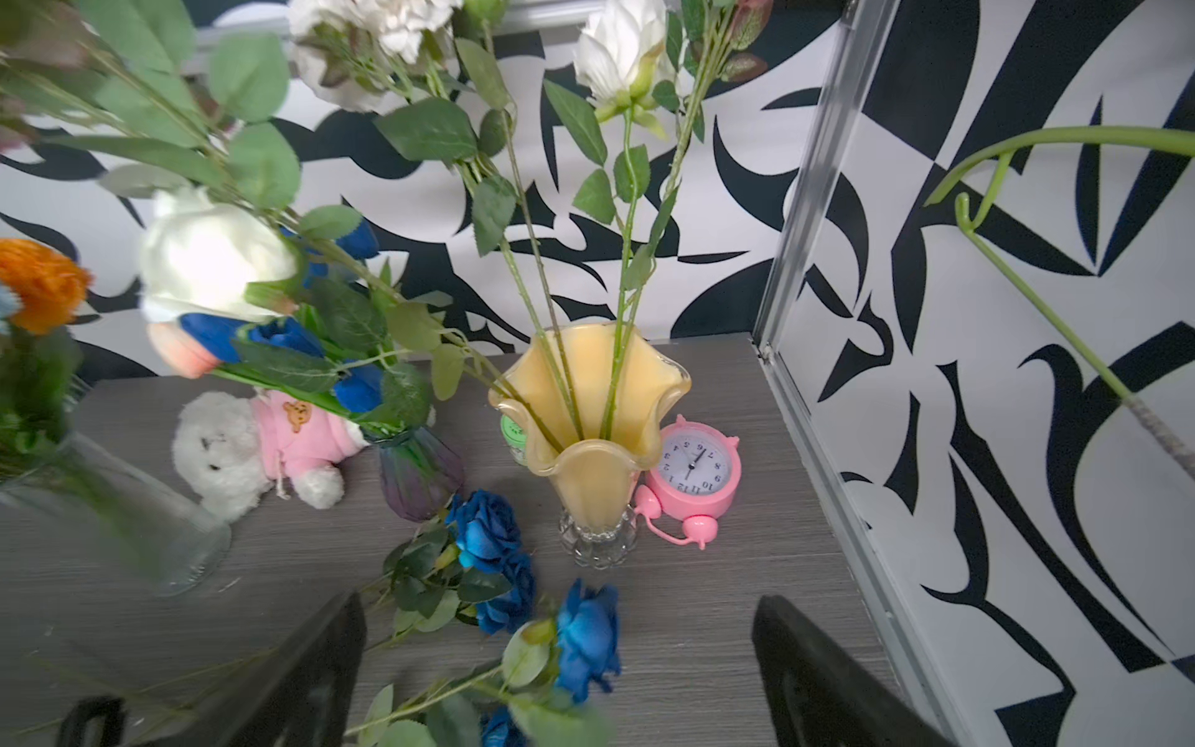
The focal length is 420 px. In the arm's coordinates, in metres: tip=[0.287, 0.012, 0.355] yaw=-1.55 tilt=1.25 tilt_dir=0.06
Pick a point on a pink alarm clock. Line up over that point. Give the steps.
Pink alarm clock: pixel (694, 464)
Where the gripper would land: below the image
Error right in the image ≈ 0.100 m
Error up in the image ≈ 0.243 m
Image right, in the arm's axes = (cos(yaw), sin(yaw)) = (cos(-1.55), sin(-1.55)) = (0.021, -1.000)
Image up, in the arm's axes = (-sin(yaw), cos(yaw)) = (1.000, 0.021)
Move = error right · image right + error up · image up = 0.100 · (0.021, -1.000) + 0.243 · (1.000, 0.021) = (0.245, -0.095) m
Target = tip + move = (0.287, 0.012) + (0.245, -0.095) = (0.532, -0.083) m
Distance to move = √(0.245² + (-0.095)²) = 0.263 m
Lined up already (within 0.02 m)? 0.263 ≥ 0.02, so no
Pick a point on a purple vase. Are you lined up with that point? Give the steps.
Purple vase: pixel (421, 470)
Where the gripper would land: below the image
Error right in the image ≈ -0.195 m
Error up in the image ≈ 0.215 m
Image right, in the arm's axes = (cos(yaw), sin(yaw)) = (cos(-1.55), sin(-1.55)) = (0.021, -1.000)
Image up, in the arm's axes = (-sin(yaw), cos(yaw)) = (1.000, 0.021)
Move = error right · image right + error up · image up = -0.195 · (0.021, -1.000) + 0.215 · (1.000, 0.021) = (0.211, 0.200) m
Target = tip + move = (0.287, 0.012) + (0.211, 0.200) = (0.498, 0.212) m
Distance to move = √(0.211² + 0.200²) = 0.291 m
Lined up (within 0.02 m)? 0.291 ≥ 0.02, so no
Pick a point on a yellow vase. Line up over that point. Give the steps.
Yellow vase: pixel (595, 454)
Where the gripper would land: below the image
Error right in the image ≈ -0.002 m
Error up in the image ≈ 0.131 m
Image right, in the arm's axes = (cos(yaw), sin(yaw)) = (cos(-1.55), sin(-1.55)) = (0.021, -1.000)
Image up, in the arm's axes = (-sin(yaw), cos(yaw)) = (1.000, 0.021)
Move = error right · image right + error up · image up = -0.002 · (0.021, -1.000) + 0.131 · (1.000, 0.021) = (0.131, 0.005) m
Target = tip + move = (0.287, 0.012) + (0.131, 0.005) = (0.418, 0.017) m
Distance to move = √(0.131² + 0.005²) = 0.131 m
Lined up already (within 0.02 m)? 0.131 ≥ 0.02, so no
